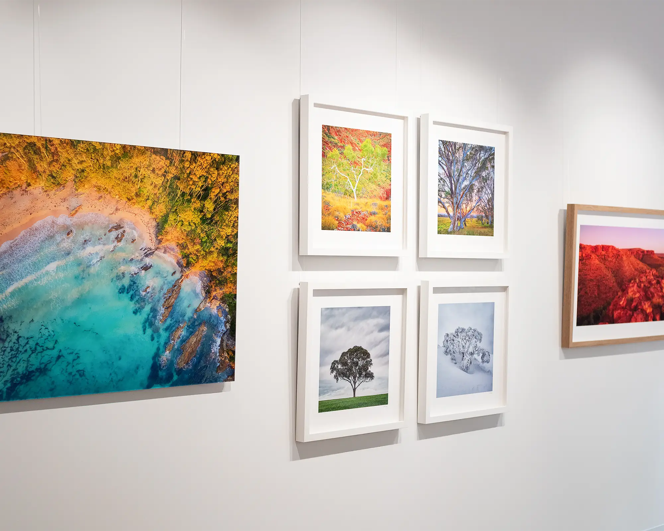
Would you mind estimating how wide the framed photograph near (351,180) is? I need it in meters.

For the framed photograph near (351,180), the width is 0.36 m.

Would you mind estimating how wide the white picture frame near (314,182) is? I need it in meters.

For the white picture frame near (314,182), the width is 0.36 m.

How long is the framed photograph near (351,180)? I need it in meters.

A ruler laid along the framed photograph near (351,180) would read about 0.51 m.

